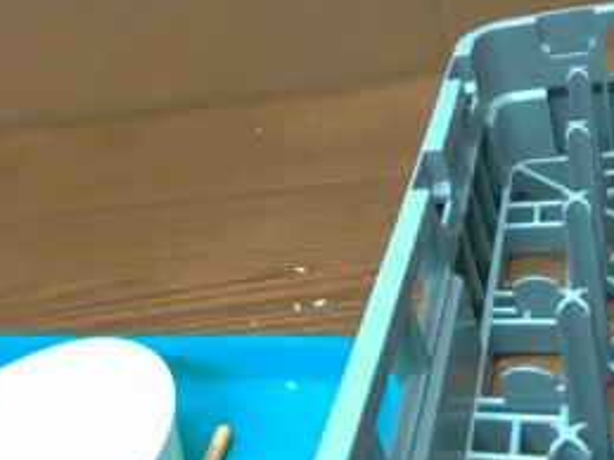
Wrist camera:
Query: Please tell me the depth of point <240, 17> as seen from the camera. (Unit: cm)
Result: 65.0 cm
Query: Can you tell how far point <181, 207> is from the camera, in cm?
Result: 55.8 cm
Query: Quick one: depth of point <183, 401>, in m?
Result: 0.380 m
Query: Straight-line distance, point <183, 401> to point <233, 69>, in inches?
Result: 14.9 in
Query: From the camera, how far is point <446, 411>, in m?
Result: 0.278 m
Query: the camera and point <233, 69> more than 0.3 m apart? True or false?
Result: true
